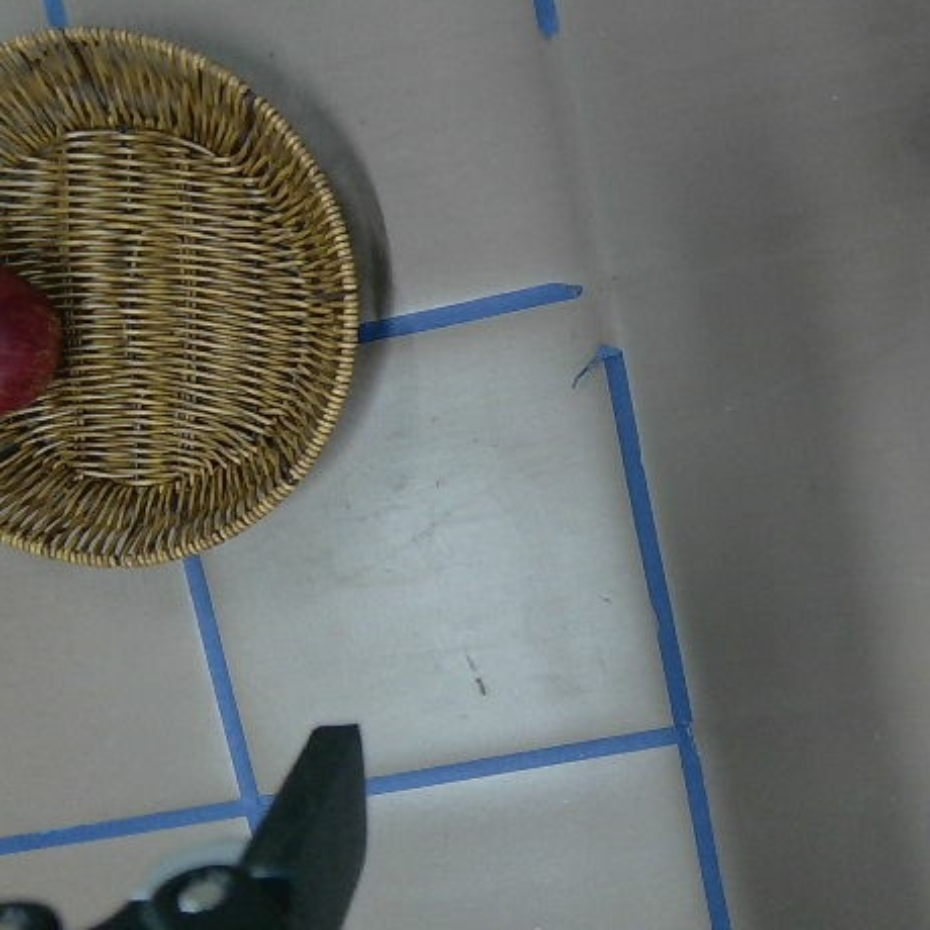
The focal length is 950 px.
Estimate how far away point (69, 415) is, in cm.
46.9
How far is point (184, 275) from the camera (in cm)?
46.1
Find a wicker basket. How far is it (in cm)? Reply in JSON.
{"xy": [100, 160], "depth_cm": 45.5}
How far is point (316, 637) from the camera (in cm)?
48.8
